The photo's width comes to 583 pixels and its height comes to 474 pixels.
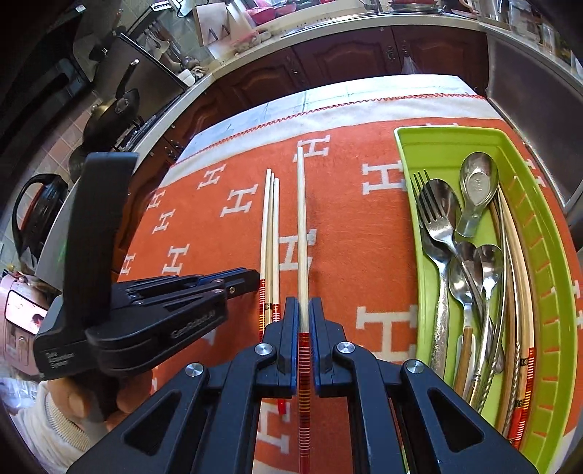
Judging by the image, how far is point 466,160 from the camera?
0.510 feet

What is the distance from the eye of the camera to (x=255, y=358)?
0.074 metres

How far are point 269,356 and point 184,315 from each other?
0.050 m

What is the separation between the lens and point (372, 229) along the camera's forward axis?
0.183 m

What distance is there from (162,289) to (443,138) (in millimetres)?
269

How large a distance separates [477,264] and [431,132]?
121 millimetres

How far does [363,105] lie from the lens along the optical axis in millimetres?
280

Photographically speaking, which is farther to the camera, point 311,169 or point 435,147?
point 311,169

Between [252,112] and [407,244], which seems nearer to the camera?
[407,244]

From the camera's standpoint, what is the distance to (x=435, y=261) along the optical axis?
14.3 cm

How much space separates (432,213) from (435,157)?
0.076 metres

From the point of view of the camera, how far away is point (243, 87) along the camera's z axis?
725mm

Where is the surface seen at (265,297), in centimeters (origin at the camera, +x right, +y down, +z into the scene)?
(-3.1, 4.1, 18.5)

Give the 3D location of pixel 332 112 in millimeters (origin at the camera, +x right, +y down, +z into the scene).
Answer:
(47, -210, 296)

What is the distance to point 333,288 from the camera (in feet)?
0.563

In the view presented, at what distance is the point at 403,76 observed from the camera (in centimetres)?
30.7

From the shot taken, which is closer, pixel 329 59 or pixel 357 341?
pixel 357 341
